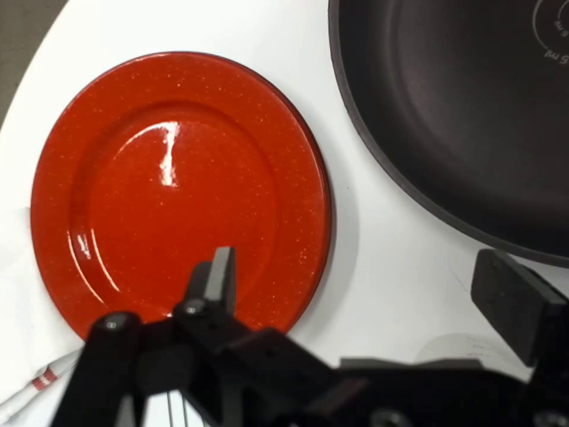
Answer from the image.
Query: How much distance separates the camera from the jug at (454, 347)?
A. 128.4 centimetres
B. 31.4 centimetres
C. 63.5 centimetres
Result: B.
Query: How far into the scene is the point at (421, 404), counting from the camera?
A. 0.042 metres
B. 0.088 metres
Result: B.
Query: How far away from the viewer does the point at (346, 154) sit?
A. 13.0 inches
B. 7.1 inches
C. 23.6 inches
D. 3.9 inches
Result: A.
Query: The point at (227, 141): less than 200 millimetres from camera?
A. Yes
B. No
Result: B.
